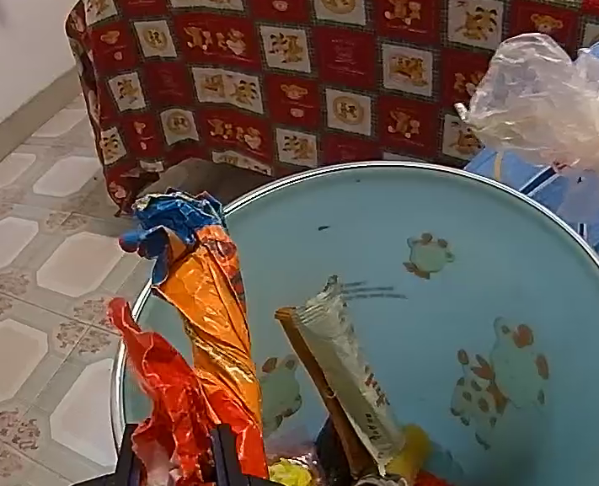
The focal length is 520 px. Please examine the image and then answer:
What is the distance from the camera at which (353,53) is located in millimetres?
755

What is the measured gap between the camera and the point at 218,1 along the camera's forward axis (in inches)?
30.21

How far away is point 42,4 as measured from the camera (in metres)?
1.596

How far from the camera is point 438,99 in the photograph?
2.470 ft

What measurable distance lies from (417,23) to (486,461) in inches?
22.90

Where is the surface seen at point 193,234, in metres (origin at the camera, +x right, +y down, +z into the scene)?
(-0.035, -0.003, 0.168)

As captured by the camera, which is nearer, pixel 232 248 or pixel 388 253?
pixel 232 248

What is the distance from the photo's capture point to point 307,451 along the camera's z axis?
35.0 cm

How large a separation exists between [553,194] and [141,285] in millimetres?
893

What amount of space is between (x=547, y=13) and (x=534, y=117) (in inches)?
22.15

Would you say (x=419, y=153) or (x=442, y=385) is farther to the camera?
(x=419, y=153)

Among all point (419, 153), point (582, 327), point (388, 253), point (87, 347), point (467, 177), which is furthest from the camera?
point (87, 347)

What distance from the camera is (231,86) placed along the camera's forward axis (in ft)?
2.905

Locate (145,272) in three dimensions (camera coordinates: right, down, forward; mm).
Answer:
(-328, 61, 1074)

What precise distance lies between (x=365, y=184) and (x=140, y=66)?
2.549 feet

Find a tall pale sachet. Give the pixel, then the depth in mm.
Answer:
(353,382), 307 mm

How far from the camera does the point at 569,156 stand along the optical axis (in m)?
0.168

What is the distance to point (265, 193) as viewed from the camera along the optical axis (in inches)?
10.29

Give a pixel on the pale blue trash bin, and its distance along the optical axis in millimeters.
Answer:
(553, 264), 231 millimeters
